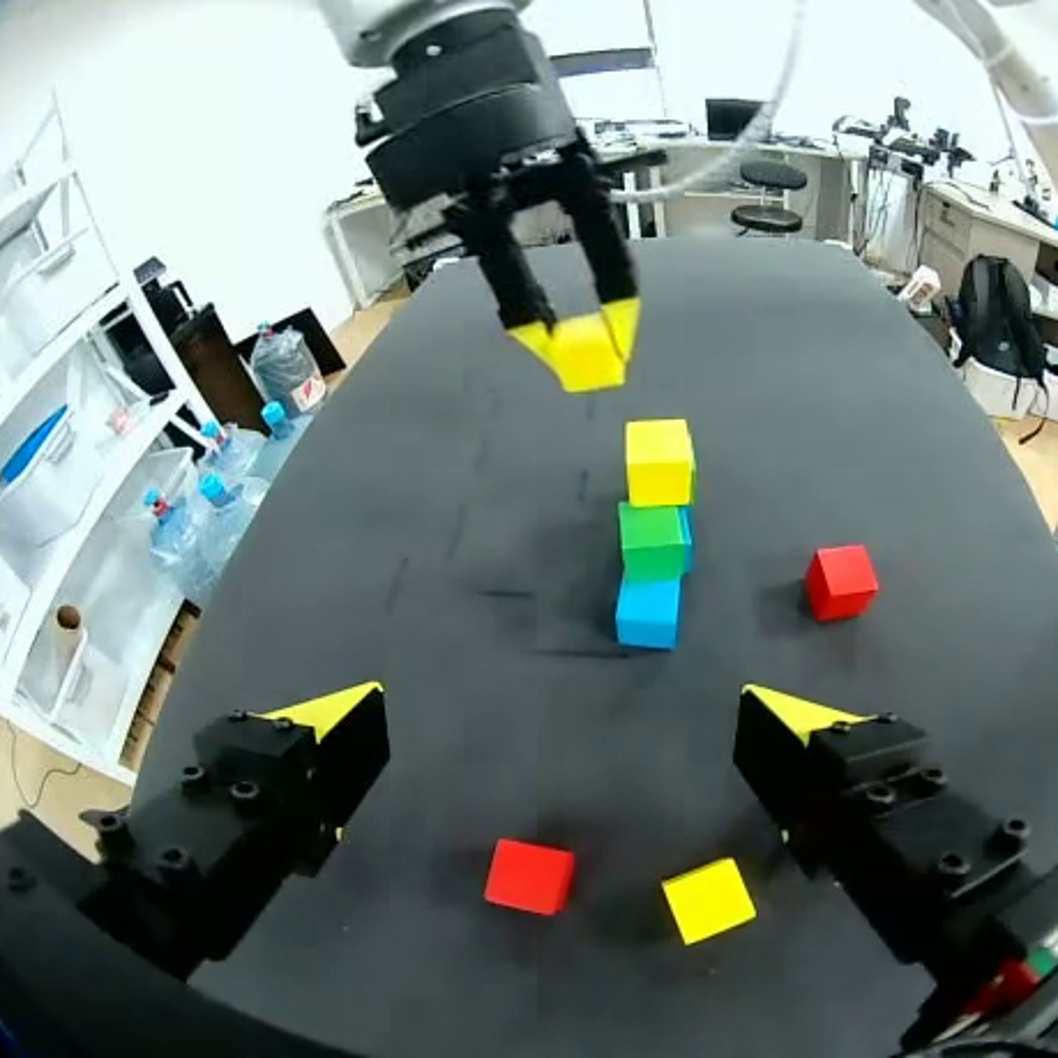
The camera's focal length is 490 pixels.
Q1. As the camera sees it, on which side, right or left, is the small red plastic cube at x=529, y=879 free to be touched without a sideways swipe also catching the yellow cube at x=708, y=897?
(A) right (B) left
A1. B

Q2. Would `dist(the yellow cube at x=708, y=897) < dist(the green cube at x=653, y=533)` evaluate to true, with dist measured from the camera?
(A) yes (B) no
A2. A

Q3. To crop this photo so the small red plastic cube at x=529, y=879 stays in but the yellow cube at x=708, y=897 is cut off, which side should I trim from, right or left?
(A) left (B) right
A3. B

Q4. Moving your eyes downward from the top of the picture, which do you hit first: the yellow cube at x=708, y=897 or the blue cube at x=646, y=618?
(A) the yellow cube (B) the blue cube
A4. B

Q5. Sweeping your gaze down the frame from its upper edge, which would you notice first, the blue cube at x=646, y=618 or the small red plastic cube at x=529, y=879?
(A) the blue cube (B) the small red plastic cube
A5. A

